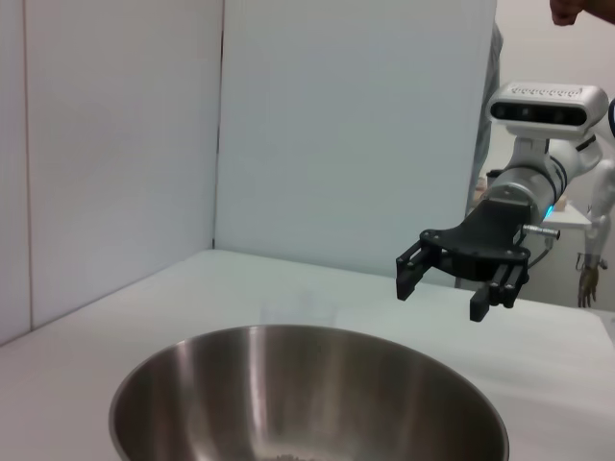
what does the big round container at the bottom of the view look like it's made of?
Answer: brushed metal, likely stainless steel
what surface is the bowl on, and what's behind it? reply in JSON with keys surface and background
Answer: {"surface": "white tabletop", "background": "plain white panels"}
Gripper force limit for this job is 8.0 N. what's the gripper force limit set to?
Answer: The gripper force limit is 8.0 N.
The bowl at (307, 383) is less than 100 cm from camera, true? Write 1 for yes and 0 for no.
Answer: 1
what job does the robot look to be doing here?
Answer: A robot arm with an open gripper is held over a table near a metal bowl, but the exact task isn't clear.
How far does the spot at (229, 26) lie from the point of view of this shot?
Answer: about 91.9 cm
